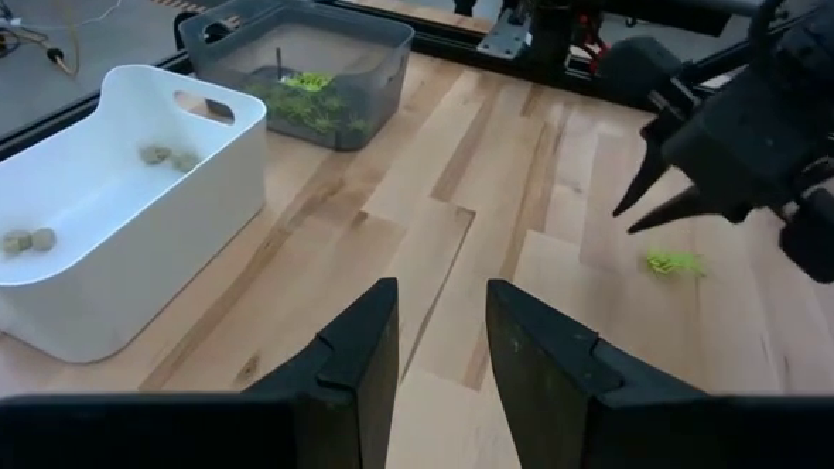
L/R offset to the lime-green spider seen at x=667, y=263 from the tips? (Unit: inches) It comes to 7.8 inches to the right.
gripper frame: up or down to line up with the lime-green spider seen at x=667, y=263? The gripper should go down.
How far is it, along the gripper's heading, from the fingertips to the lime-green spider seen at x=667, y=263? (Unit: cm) About 23.0 centimetres.
